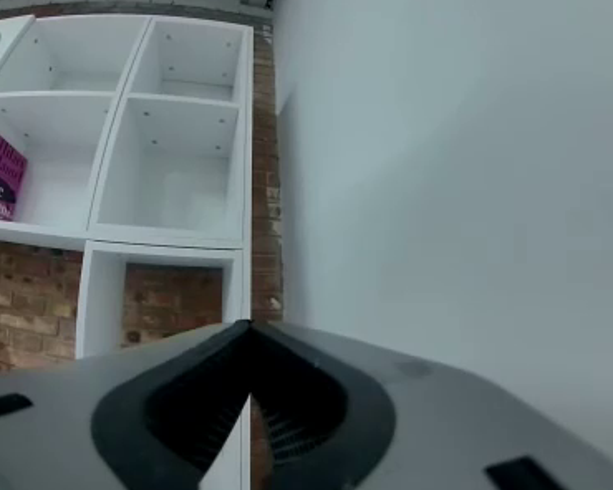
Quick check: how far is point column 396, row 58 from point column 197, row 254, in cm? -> 44.7 centimetres
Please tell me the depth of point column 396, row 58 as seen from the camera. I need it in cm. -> 31.2 centimetres
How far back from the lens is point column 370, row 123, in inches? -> 15.3 inches
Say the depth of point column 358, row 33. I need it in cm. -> 38.0 centimetres
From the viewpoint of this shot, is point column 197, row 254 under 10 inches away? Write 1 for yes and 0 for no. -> 0
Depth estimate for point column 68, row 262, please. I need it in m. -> 0.514 metres
